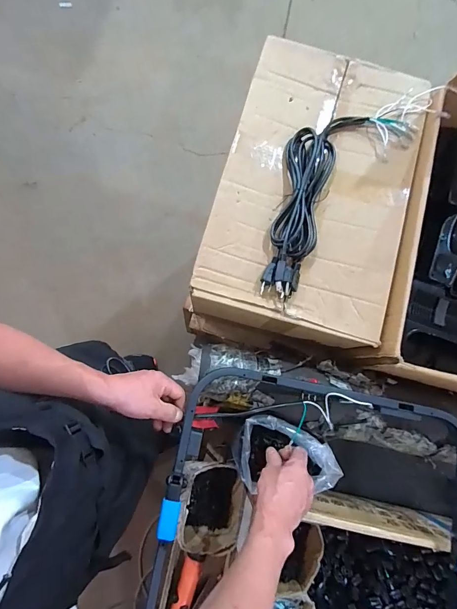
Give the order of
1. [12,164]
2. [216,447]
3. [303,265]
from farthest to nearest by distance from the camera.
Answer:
1. [12,164]
2. [216,447]
3. [303,265]

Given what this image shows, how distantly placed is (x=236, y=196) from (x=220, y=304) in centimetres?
20.1

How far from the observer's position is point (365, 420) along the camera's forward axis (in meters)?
0.627

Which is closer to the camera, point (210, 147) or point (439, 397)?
point (439, 397)

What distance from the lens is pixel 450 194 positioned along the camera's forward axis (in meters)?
0.676

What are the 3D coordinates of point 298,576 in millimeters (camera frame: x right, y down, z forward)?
(136, 538, 687)

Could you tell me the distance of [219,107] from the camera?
1680 millimetres

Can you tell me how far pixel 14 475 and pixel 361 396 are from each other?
1.661 feet

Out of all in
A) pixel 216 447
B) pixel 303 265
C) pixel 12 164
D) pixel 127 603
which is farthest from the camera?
pixel 12 164

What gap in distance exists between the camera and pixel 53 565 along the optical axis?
0.976 feet

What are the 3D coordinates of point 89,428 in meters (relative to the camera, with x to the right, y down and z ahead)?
(-0.203, 0.181, 0.488)

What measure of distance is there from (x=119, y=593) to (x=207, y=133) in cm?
191.2

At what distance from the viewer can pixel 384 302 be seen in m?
0.610

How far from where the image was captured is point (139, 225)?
63.47 inches

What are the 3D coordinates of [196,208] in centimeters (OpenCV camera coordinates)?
(-16.4, -47.8, 169.4)

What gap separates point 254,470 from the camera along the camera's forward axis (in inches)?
26.15

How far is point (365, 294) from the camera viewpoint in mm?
616

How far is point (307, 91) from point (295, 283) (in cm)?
38.9

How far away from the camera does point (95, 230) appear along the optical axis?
5.186ft

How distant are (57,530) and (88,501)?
9.2cm

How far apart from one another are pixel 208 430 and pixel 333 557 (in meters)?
0.361

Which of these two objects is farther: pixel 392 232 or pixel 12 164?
pixel 12 164
